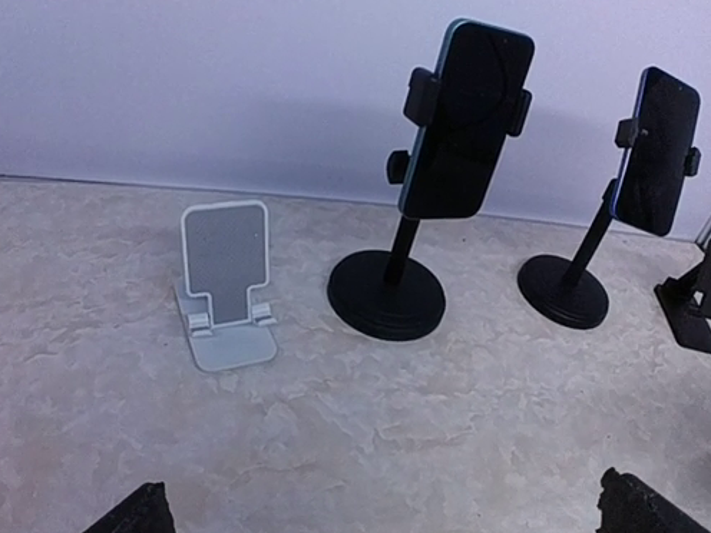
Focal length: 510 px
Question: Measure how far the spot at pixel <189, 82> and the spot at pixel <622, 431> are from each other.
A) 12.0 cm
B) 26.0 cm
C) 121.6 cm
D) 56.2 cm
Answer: D

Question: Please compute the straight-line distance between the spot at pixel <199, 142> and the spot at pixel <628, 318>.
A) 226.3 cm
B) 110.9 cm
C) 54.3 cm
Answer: C

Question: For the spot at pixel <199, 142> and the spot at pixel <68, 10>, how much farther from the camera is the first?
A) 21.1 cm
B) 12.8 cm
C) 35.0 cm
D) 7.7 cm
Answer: B

